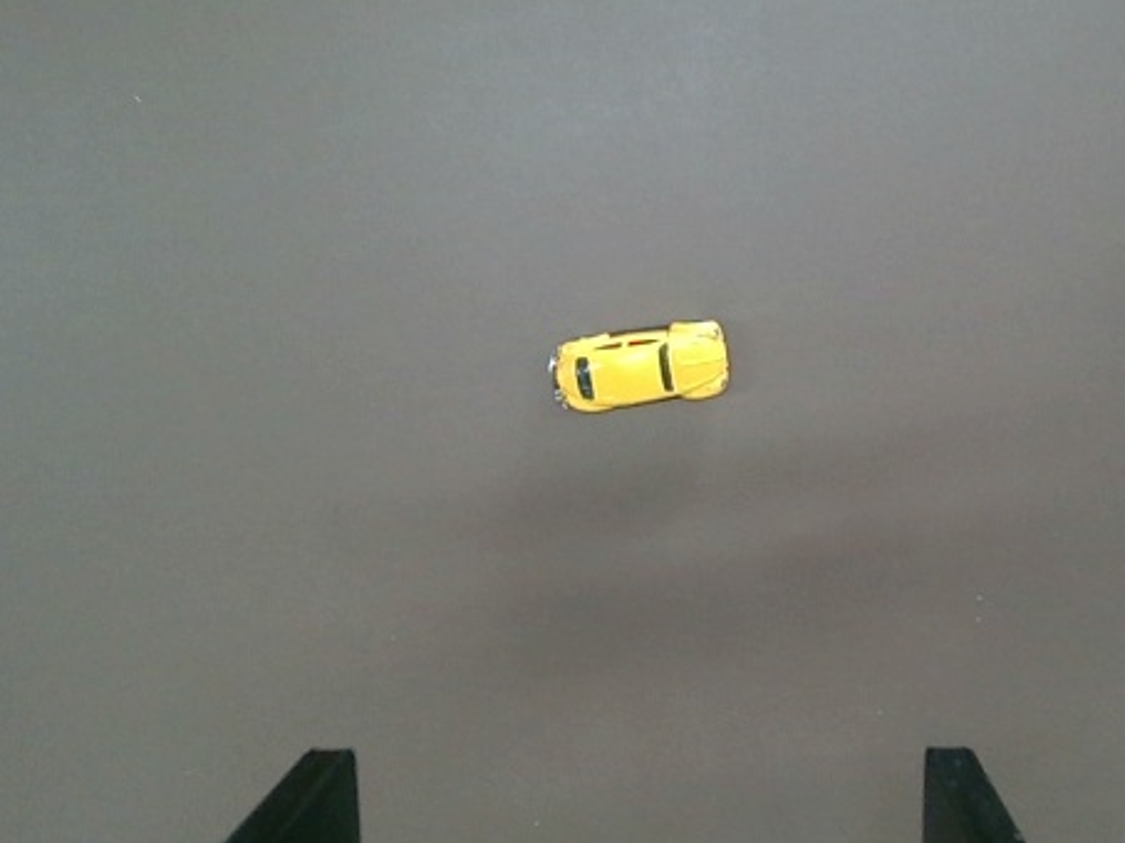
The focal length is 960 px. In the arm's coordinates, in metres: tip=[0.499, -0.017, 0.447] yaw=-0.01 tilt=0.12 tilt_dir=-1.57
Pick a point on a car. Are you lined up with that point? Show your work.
Car: at (638, 365)
Spot straight below the gripper: (685, 354)
Offset right in the picture ≈ -0.029 m
Offset up in the picture ≈ -0.006 m
Picture right, in the arm's axes = (cos(yaw), sin(yaw)) = (cos(-0.01), sin(-0.01)) = (1.000, -0.010)
Picture up, in the arm's axes = (-sin(yaw), cos(yaw)) = (0.010, 1.000)
Move = offset right × picture right + offset up × picture up = -0.029 × (1.000, -0.010) + (-0.006) × (0.010, 1.000) = (-0.029, -0.006) m
Target = tip + move = (0.499, -0.017) + (-0.029, -0.006) = (0.470, -0.023) m
Length of the move = √((-0.029)² + (-0.006)²) = 0.030 m
Lined up (within 0.02 m)? 0.030 ≥ 0.02, so no
